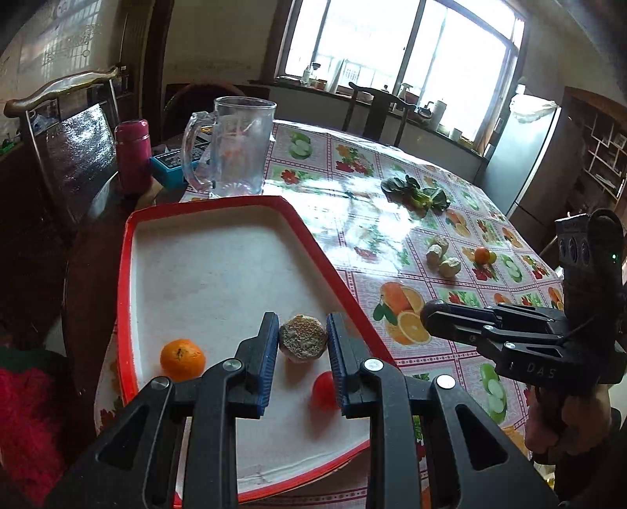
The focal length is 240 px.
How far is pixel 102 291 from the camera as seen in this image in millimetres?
212

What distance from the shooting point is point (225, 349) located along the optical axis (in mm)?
187

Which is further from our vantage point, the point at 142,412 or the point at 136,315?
the point at 136,315

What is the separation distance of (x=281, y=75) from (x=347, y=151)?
1345 mm

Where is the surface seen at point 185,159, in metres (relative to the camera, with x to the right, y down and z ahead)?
(-0.136, -0.115, 0.244)

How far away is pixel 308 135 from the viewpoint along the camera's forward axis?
1.603 feet

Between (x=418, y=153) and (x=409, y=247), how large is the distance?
154.0 centimetres

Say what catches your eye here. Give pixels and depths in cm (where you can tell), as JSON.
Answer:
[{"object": "pink flask", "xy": [133, 157], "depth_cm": 31.2}, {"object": "small green fruit", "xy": [491, 258], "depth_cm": 38.7}, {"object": "clear jug", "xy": [235, 147]}, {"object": "red tomato", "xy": [323, 396], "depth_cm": 15.6}, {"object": "red-rimmed white tray", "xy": [204, 274], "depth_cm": 23.5}, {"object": "brown speckled round fruit", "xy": [303, 343], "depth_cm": 11.0}]

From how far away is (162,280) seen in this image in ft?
0.709

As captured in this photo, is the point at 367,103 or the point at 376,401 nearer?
the point at 376,401

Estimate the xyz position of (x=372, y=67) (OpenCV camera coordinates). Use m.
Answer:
(0.516, -1.364, 1.285)

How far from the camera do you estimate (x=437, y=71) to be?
46.88 inches

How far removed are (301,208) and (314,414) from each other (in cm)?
28.6

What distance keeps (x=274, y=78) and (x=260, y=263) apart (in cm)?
159.2

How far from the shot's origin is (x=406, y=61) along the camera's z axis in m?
1.174

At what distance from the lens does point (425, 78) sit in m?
1.248

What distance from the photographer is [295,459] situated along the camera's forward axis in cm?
13.2

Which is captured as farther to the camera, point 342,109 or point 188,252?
point 342,109
